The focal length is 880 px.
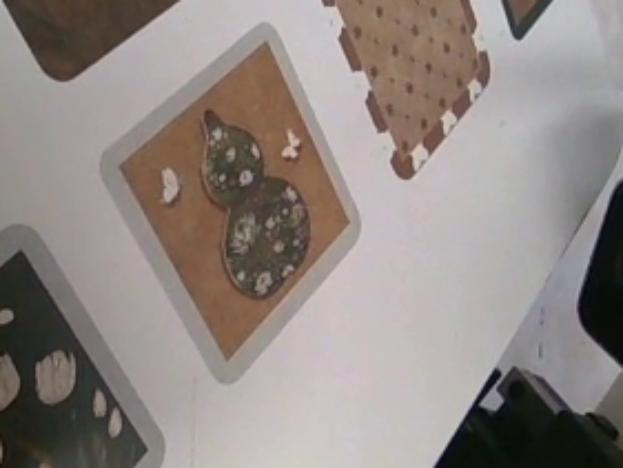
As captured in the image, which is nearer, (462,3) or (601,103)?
(462,3)

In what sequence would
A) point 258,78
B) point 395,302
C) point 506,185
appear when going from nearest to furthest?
point 258,78, point 395,302, point 506,185

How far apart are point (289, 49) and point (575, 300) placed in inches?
11.91

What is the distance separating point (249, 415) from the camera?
4.92 inches

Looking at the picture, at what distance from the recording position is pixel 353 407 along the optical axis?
0.470ft

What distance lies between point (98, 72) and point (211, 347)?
40 mm

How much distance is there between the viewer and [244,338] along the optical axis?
124 millimetres

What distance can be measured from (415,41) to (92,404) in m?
0.088

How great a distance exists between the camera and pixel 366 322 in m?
0.146

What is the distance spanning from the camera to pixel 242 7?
0.407 feet

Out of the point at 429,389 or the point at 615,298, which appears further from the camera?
the point at 615,298

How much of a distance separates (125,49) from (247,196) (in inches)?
1.11

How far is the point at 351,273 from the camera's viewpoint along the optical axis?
143 mm

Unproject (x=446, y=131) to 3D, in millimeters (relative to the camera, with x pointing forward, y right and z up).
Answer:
(164, 24, 18)

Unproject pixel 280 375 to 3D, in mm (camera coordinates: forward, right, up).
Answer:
(130, -5, -21)

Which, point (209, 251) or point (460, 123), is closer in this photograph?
point (209, 251)

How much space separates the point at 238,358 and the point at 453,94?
0.071m

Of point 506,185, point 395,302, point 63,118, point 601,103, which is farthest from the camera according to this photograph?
point 601,103

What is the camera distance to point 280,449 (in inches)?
5.12

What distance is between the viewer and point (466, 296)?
0.169m

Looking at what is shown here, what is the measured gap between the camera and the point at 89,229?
0.341 feet

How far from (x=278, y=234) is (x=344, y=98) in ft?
0.087

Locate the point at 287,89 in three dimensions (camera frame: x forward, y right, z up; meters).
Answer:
(0.131, -0.004, 0.021)
